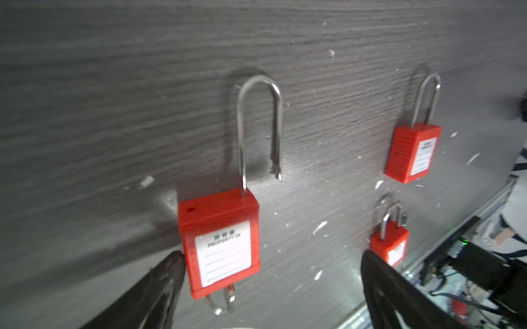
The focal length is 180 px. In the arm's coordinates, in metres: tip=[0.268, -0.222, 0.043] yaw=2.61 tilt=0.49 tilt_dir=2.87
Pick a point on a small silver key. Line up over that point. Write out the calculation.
Small silver key: at (224, 302)
Where the gripper would land: (260, 248)
Error right in the picture ≈ -0.018 m
Error up in the picture ≈ -0.062 m
Picture right, in the arm's axes = (cos(yaw), sin(yaw)) = (cos(2.61), sin(2.61)) = (-0.862, 0.507)
Picture up, in the arm's axes = (-sin(yaw), cos(yaw)) = (-0.507, -0.862)
Move = error right × picture right + error up × picture up = -0.018 × (-0.862, 0.507) + (-0.062) × (-0.507, -0.862) = (0.047, 0.044) m
New position = tip + move = (0.268, -0.222) + (0.047, 0.044) = (0.315, -0.178) m
Length of the move = √(0.047² + 0.044²) = 0.064 m
Lined up already (within 0.02 m)? 0.064 ≥ 0.02, so no
